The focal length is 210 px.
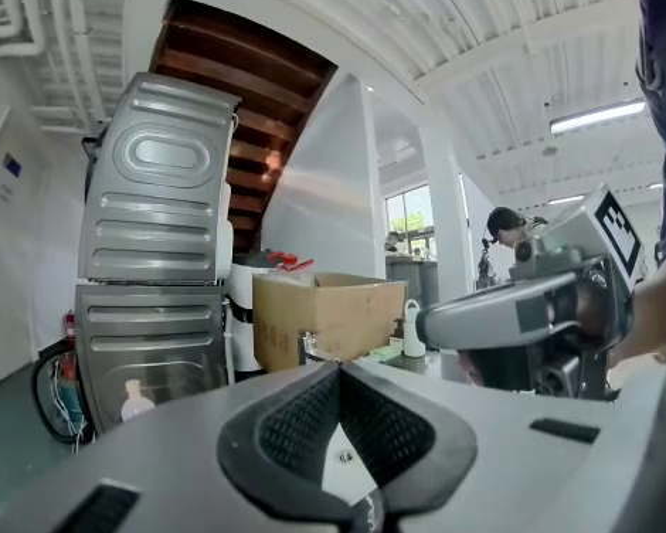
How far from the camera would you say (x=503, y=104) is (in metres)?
1.541

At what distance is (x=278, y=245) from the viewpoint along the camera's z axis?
2159 millimetres

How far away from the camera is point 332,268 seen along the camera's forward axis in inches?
58.36

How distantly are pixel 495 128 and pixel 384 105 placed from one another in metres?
1.563

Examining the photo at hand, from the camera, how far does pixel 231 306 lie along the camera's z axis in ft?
4.551

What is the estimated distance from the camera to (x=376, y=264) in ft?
3.977

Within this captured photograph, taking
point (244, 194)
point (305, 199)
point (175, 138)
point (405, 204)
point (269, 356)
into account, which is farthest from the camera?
point (405, 204)

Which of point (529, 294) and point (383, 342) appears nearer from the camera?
point (529, 294)

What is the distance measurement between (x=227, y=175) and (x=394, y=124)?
5.867 feet

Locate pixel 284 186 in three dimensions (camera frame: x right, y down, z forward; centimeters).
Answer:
(-50.5, -82.0, 208.0)

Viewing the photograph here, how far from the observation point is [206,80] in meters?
1.046

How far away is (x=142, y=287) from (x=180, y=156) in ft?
1.573

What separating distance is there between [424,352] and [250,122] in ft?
6.260

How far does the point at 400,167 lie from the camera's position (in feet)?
10.204

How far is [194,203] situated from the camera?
0.681 m

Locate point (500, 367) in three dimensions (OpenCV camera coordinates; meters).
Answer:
(0.127, 0.079, 0.129)

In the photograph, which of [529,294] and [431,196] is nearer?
[529,294]
